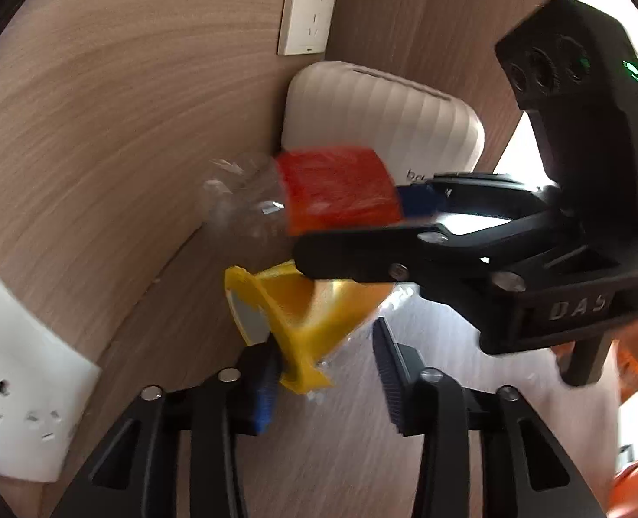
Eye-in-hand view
distance camera to point (478, 263) ... 0.062 m.
point (326, 117) z distance from camera ... 0.188 m.
point (428, 163) distance to camera ... 0.185 m.
measured depth of point (359, 119) ... 0.181 m.
point (220, 176) vs point (178, 116) depth delta ... 0.061 m.
camera-to-point (458, 154) distance ... 0.173 m.
d(point (178, 116), point (220, 176)) ... 0.063 m.
